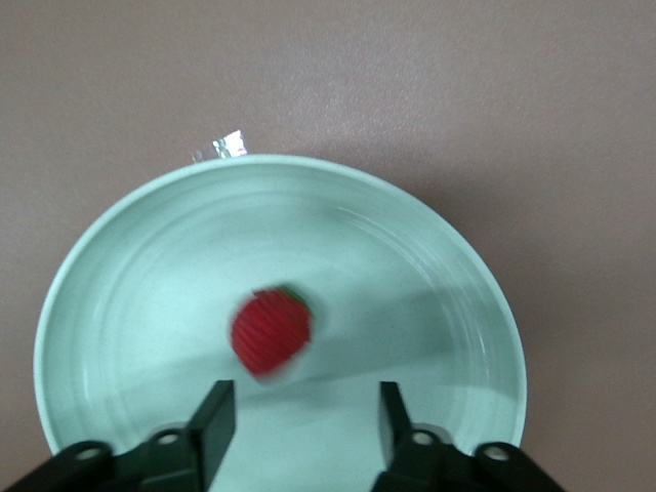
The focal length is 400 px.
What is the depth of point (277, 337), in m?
0.16
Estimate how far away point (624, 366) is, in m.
0.18
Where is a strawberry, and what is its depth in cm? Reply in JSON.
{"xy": [270, 332], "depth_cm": 15.5}
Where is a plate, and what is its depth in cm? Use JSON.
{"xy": [411, 310], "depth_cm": 17.0}
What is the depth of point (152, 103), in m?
0.16
